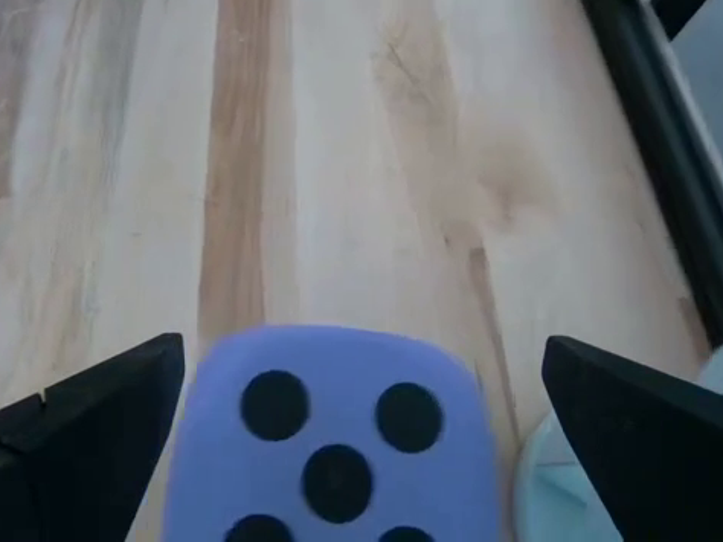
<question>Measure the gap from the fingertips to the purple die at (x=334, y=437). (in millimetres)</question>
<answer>25 mm, roughly.</answer>
